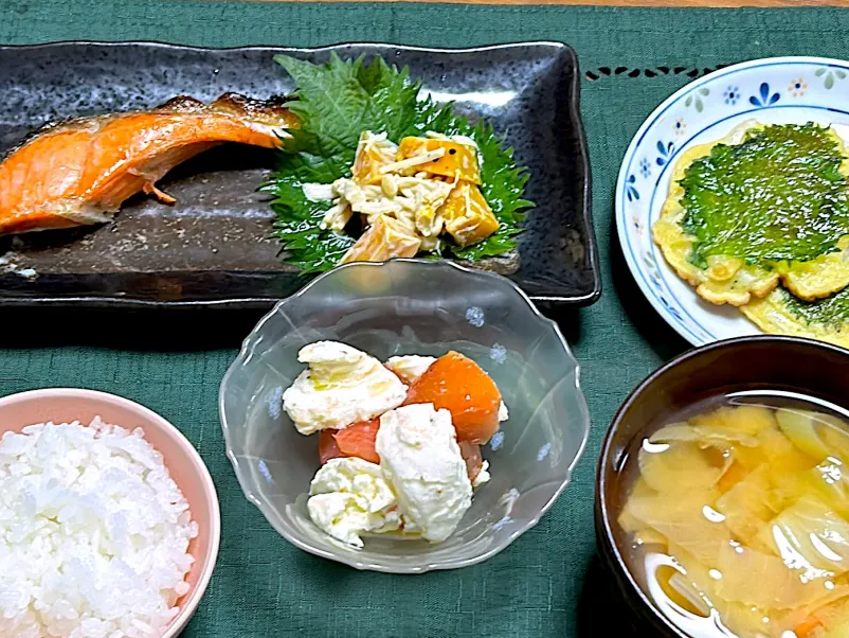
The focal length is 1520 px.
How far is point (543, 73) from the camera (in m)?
0.67
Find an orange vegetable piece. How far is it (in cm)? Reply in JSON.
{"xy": [461, 395], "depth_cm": 53.2}
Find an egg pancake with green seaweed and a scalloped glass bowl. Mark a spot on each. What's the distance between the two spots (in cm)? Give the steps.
Egg pancake with green seaweed: at (764, 215), depth ≈ 63.0 cm
Scalloped glass bowl: at (410, 330), depth ≈ 56.5 cm
Gap in the image plane ≈ 15.3 cm
Depth gap = 63.0 - 56.5 = 6.5 cm
Total distance = sqrt(gap in the image plane^2 + depth gap^2) = sqrt(15.3^2 + 6.5^2) = 16.6 cm
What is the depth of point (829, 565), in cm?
50.8
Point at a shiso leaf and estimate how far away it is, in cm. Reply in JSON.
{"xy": [336, 143], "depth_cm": 65.1}
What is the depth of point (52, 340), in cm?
59.9
